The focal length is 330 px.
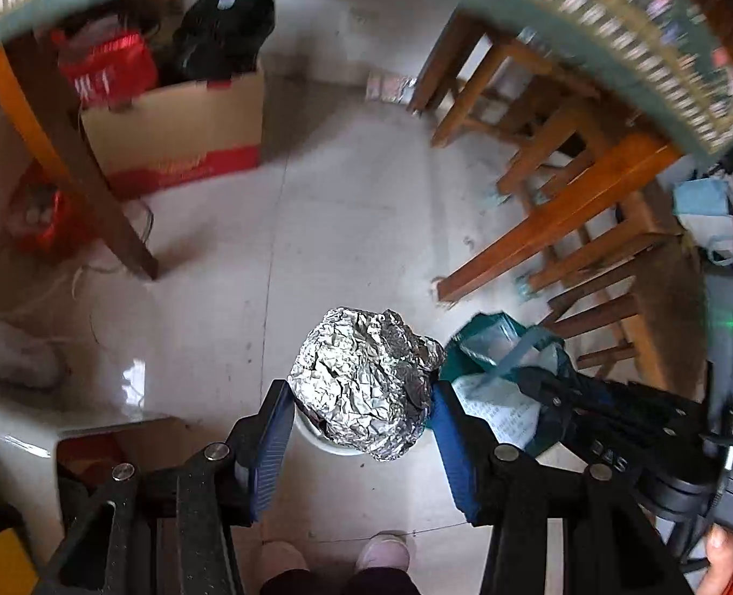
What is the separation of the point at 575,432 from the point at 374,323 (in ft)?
0.327

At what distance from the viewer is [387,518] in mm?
576

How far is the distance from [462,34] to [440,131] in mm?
322

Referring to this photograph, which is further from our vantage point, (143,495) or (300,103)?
(300,103)

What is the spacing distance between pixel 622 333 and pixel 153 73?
1.295 metres

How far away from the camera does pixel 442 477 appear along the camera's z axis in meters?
0.636

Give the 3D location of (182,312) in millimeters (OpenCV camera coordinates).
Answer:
(-372, 29, 598)

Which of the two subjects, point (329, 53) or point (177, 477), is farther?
point (329, 53)

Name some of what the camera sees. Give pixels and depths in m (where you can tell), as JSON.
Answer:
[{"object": "small white bin", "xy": [322, 441]}, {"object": "open cardboard box", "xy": [184, 126], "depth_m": 0.516}, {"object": "worktop", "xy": [685, 88]}, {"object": "crumpled foil ball", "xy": [362, 379], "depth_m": 0.105}, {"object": "red bag", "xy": [109, 75]}, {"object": "tiled floor", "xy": [362, 185], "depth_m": 0.816}]

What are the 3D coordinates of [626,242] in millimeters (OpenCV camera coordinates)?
(529, -115, 516)

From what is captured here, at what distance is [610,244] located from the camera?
552 millimetres

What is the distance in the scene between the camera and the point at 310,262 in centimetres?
71.0

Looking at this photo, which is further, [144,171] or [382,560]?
[144,171]

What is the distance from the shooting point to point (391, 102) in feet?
3.178

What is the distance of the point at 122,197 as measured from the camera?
1.992 ft

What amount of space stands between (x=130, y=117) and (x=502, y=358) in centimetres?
67.9

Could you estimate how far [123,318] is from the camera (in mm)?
554

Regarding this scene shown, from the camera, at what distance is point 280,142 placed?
0.794 meters
